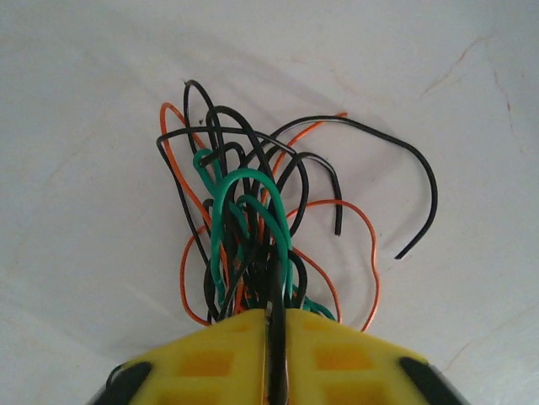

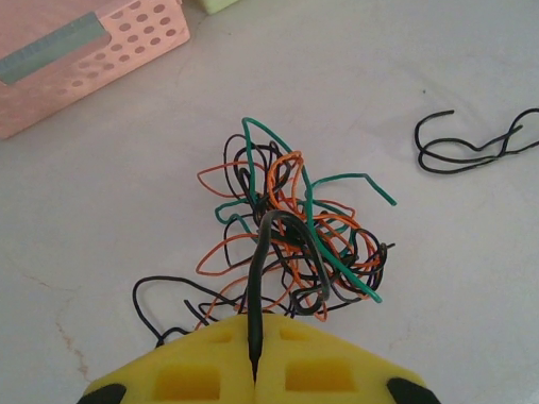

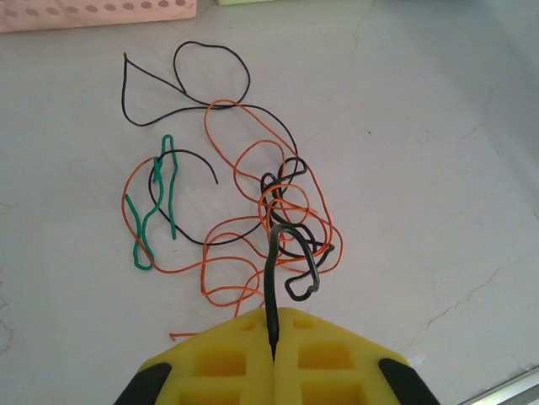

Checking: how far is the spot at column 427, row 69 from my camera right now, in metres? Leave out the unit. 0.359
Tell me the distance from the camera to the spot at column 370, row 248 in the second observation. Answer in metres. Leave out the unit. 0.289
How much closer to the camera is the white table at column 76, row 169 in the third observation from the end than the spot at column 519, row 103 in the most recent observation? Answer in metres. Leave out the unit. 0.235
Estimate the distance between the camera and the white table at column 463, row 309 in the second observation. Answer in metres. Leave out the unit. 0.283
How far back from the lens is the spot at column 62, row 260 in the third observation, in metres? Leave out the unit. 0.239
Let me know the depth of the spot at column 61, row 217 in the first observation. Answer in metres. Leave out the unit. 0.139
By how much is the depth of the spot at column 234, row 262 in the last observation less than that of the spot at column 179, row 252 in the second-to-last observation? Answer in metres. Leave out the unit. 0.046
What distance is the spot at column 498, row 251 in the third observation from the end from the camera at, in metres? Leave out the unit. 0.169
